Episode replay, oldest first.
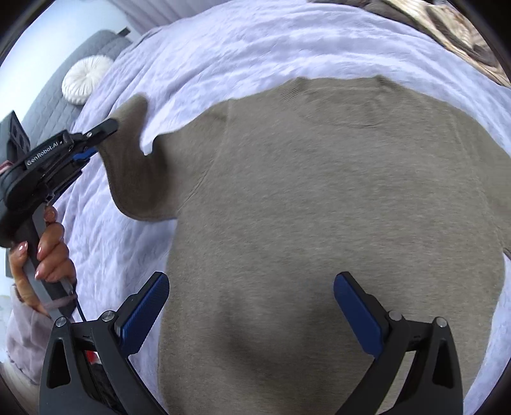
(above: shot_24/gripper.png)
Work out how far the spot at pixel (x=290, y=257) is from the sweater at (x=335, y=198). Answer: 2.8 inches.
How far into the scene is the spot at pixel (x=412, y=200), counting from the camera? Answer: 5.8 inches.
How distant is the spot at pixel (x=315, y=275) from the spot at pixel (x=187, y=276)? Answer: 5.9 inches.
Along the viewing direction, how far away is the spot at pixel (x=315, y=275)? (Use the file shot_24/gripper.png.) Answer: 6.6 inches.
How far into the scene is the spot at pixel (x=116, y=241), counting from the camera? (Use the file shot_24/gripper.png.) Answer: 12.7 inches.
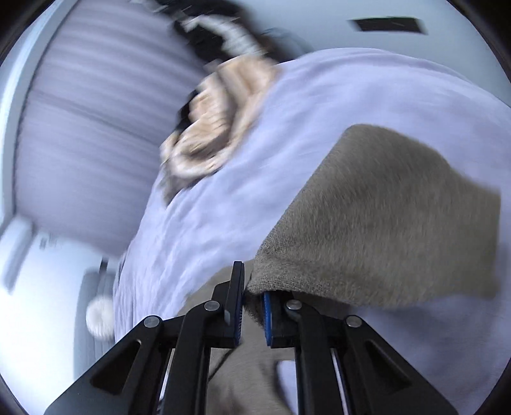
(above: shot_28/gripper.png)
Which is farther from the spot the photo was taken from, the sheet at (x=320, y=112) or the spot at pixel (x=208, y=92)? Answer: The spot at pixel (x=208, y=92).
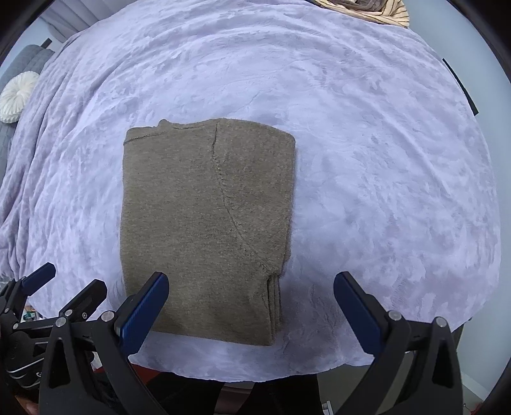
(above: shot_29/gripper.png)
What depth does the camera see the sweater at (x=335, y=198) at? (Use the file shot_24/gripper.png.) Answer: 7.0 inches.
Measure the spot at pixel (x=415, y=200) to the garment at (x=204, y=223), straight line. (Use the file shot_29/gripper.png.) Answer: 11.0 inches.
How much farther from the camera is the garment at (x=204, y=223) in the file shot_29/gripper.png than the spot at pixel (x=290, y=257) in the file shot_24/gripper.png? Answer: 1.1 inches.
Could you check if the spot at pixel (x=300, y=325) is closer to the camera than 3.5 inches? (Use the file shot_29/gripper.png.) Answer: No.
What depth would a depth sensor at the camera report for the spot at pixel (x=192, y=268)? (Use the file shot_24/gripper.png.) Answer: 8.9 inches.
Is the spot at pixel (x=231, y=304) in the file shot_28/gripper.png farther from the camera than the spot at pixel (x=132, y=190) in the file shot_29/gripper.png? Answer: No.
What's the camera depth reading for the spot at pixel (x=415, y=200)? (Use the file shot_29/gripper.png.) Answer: 7.9 inches.
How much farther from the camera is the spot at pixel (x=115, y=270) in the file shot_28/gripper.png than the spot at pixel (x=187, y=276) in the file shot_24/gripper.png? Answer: 55.7 inches.
